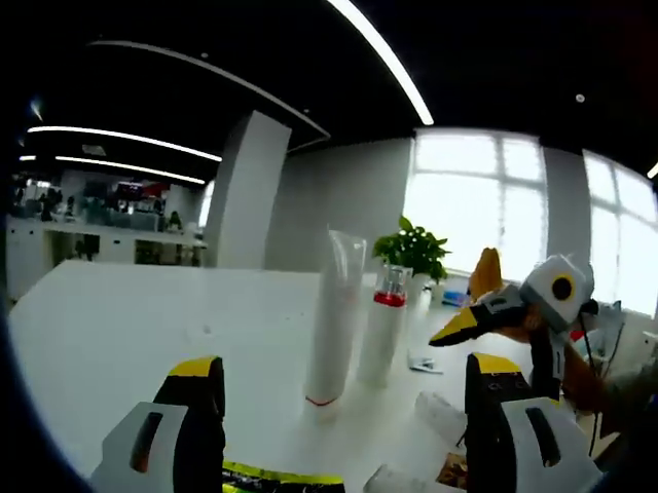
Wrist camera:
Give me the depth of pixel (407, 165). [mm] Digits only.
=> 2344
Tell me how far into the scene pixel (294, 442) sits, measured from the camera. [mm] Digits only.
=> 140
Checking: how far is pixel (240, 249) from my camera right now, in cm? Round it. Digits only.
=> 247
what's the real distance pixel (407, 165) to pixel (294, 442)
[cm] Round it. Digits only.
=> 268
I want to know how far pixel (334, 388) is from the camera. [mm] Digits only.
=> 179
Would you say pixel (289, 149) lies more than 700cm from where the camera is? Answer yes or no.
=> No
